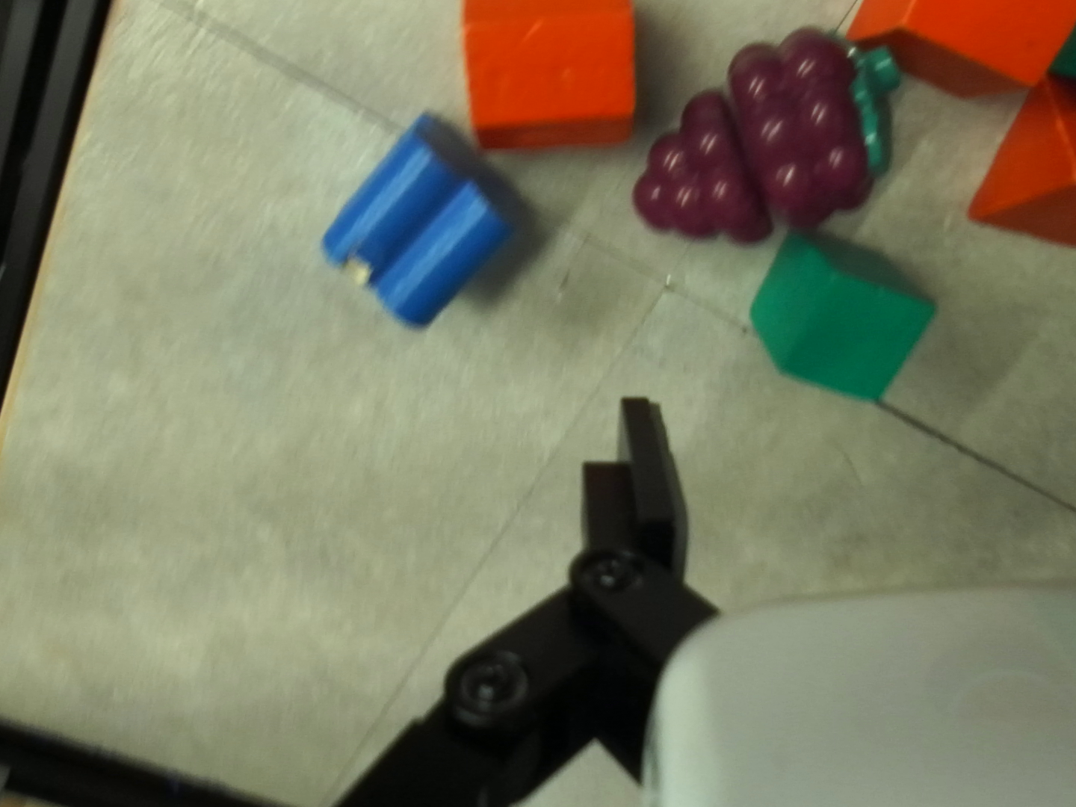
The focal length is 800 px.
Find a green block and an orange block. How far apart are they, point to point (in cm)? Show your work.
Green block: pixel (839, 320), depth ~ 21.4 cm
Orange block: pixel (552, 73), depth ~ 18.8 cm
Difference across the image ~ 9.5 cm
Depth difference = 21.4 - 18.8 = 2.6 cm
Distance = sqrt(difference across the image**2 + depth difference**2) = sqrt(9.5**2 + 2.6**2) = 9.8 cm
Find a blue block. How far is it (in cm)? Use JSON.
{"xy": [418, 229], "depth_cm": 20.7}
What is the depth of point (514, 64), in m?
0.187
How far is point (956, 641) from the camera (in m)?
0.076
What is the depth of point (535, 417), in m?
0.274
